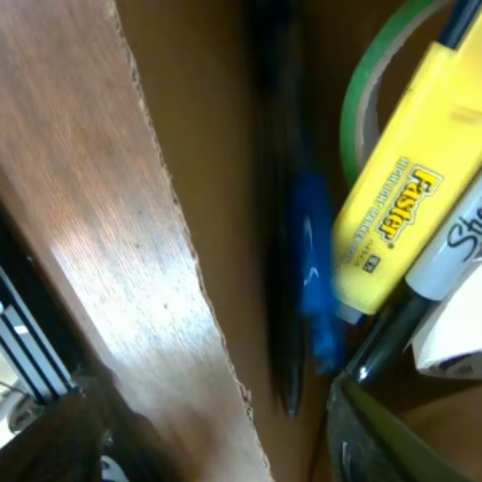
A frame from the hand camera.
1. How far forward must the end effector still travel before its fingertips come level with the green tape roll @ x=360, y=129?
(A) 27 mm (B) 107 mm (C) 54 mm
C
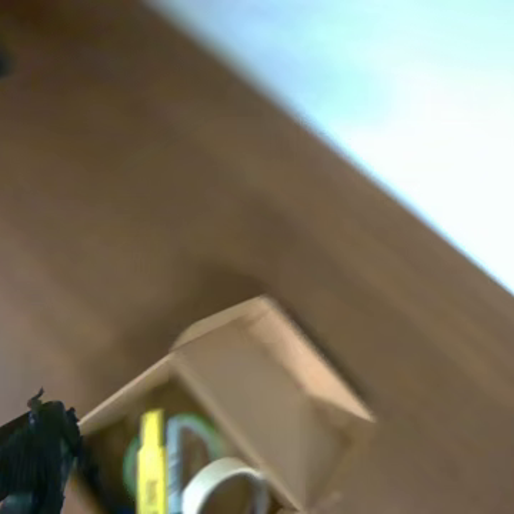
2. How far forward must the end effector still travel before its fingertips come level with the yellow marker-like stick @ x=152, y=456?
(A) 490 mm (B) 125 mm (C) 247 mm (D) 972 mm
C
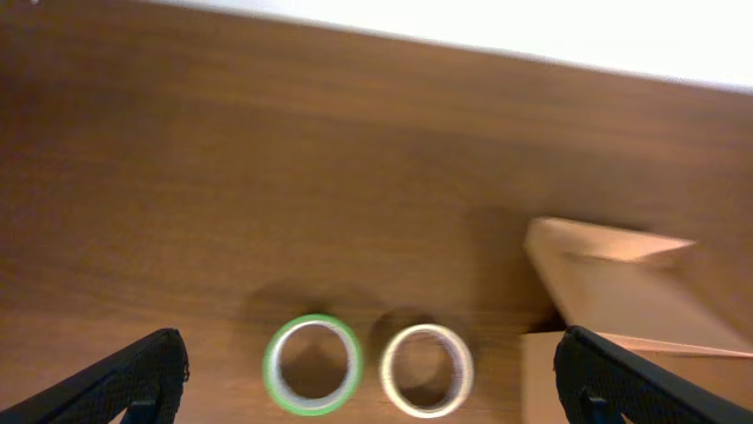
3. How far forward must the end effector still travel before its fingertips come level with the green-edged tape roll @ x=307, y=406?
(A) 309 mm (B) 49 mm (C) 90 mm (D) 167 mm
D
